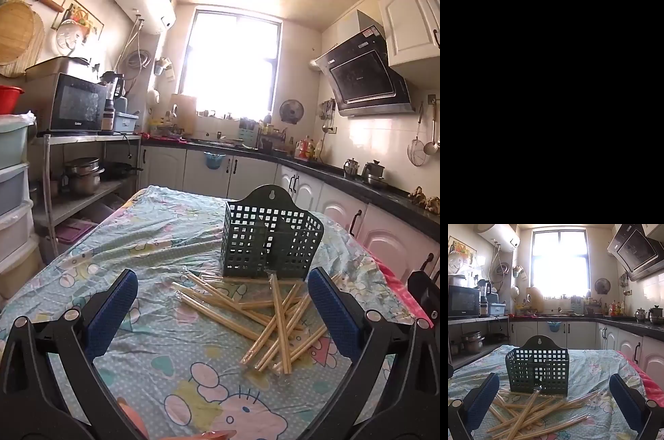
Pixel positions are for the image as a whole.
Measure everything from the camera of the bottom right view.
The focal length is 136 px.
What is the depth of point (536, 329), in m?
1.888
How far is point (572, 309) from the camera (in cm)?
231.2
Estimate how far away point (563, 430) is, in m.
0.225
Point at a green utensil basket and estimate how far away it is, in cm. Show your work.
Location: (537, 368)
Edges: (505, 363), (569, 366)
Size in the image = √((569 − 505)² + (366 − 363)²) = 64 px
Actual size ≈ 17.3 cm
Depth = focal length × actual size ÷ size in the image = 136 × 17.3 ÷ 64 = 36.8 cm
